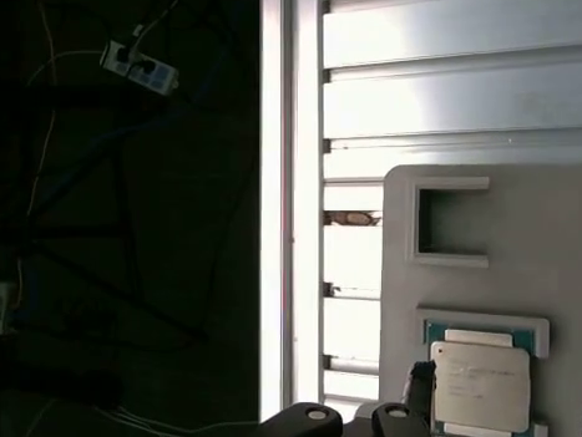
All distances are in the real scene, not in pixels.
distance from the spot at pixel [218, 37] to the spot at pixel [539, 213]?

about 1023 mm

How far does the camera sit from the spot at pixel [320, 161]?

about 253 mm

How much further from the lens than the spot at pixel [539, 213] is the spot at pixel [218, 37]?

about 893 mm

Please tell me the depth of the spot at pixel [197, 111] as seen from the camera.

about 1128 mm

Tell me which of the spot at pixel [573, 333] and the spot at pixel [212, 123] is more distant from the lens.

the spot at pixel [212, 123]

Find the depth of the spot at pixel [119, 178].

about 1195 mm

